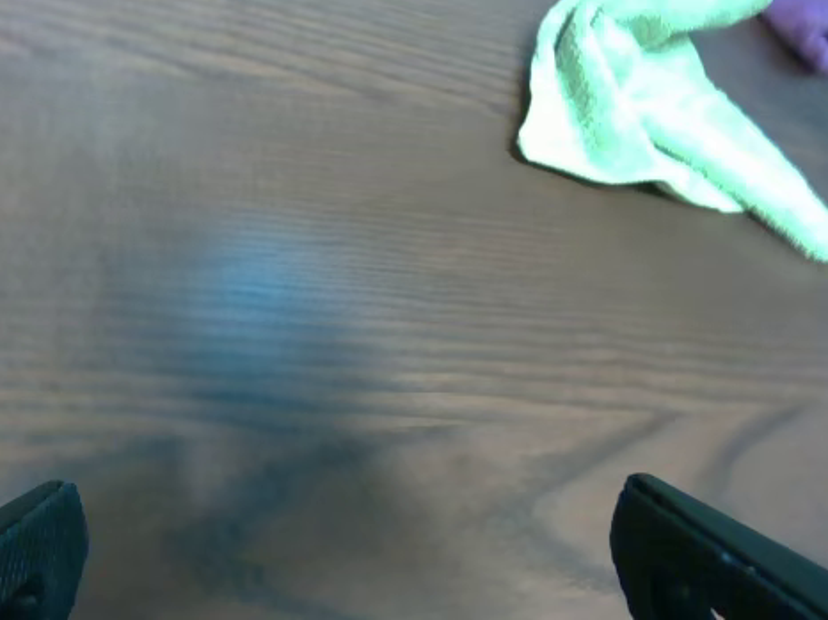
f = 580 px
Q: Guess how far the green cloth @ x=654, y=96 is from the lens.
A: 370 millimetres
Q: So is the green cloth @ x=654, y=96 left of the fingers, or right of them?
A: Right
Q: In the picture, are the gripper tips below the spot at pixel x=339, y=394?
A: Yes
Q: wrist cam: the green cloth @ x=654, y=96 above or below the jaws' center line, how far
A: Up: 28 millimetres
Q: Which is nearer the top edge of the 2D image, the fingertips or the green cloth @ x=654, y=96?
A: The green cloth @ x=654, y=96
